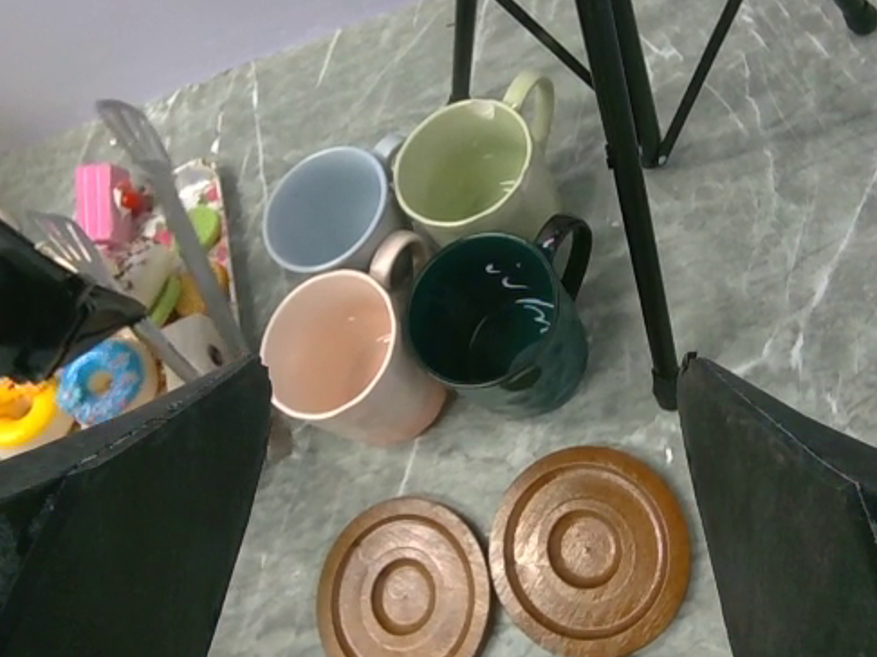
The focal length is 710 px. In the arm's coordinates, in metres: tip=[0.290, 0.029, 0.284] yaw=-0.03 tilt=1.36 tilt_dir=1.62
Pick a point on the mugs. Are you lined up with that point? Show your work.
Mugs: at (493, 322)
Going straight down, the gripper lands at: (671, 531)
Error right in the picture ≈ -0.095 m
Error up in the picture ≈ 0.128 m
Picture right, in the arm's axes = (cos(yaw), sin(yaw)) = (cos(-0.03), sin(-0.03)) = (1.000, -0.030)
Picture up, in the arm's axes = (-sin(yaw), cos(yaw)) = (0.030, 1.000)
Move = error right × picture right + error up × picture up = -0.095 × (1.000, -0.030) + 0.128 × (0.030, 1.000) = (-0.091, 0.131) m
New position = tip + move = (0.290, 0.029) + (-0.091, 0.131) = (0.199, 0.160) m
Distance to move = √((-0.091)² + 0.131²) = 0.160 m
Lined up (within 0.02 m)? 0.160 ≥ 0.02, so no
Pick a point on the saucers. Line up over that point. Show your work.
Saucers: at (589, 549)
Going straight down, the gripper lands at: (671, 531)
Error right in the picture ≈ -0.046 m
Error up in the picture ≈ -0.006 m
Picture right, in the arm's axes = (cos(yaw), sin(yaw)) = (cos(-0.03), sin(-0.03)) = (1.000, -0.030)
Picture up, in the arm's axes = (-sin(yaw), cos(yaw)) = (0.030, 1.000)
Move = error right × picture right + error up × picture up = -0.046 × (1.000, -0.030) + (-0.006) × (0.030, 1.000) = (-0.046, -0.005) m
New position = tip + move = (0.290, 0.029) + (-0.046, -0.005) = (0.244, 0.024) m
Distance to move = √((-0.046)² + (-0.005)²) = 0.046 m
Lined up before the move (within 0.02 m)? 0.046 ≥ 0.02, so no
